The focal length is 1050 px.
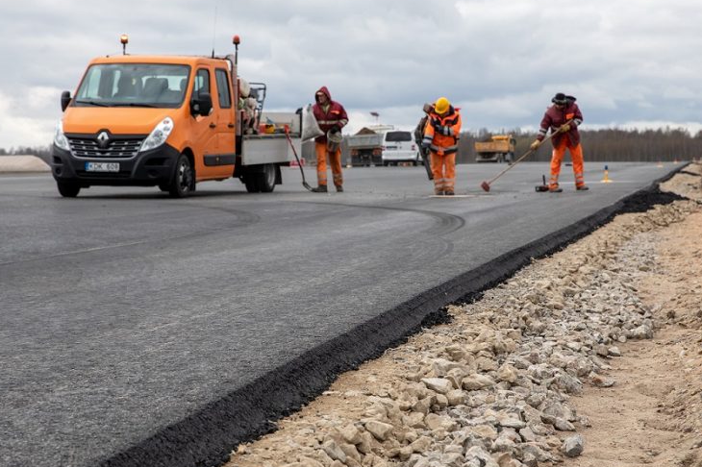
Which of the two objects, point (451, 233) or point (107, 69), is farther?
point (107, 69)

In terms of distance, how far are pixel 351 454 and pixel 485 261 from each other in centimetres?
518

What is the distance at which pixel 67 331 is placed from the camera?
17.9 feet

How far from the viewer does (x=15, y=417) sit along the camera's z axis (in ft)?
12.6

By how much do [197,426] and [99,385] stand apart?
2.13 feet

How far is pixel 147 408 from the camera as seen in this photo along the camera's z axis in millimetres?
4028

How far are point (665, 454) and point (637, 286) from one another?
15.7 ft

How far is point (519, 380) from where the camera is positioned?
214 inches

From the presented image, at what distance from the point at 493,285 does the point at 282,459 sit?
14.9ft

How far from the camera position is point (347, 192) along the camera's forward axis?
20.9 meters

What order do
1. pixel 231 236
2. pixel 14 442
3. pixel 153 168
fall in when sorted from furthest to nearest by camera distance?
pixel 153 168
pixel 231 236
pixel 14 442

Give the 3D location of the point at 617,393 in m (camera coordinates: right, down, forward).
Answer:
(1.45, 0.87, 5.67)

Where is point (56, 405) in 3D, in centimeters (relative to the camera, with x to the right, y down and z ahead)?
(-112, 66, 400)

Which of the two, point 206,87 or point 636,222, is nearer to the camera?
point 636,222

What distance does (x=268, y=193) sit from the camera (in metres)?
20.6

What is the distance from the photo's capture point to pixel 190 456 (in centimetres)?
362

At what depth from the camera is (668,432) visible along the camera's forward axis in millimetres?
4858

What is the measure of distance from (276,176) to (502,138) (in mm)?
46833

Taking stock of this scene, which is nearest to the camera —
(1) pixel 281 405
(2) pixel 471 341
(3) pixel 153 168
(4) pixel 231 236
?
(1) pixel 281 405

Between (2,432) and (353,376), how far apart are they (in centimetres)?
184

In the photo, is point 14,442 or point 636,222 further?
point 636,222

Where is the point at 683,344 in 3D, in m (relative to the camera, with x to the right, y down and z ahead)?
(2.11, 0.71, 6.62)

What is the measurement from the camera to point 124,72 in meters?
18.3
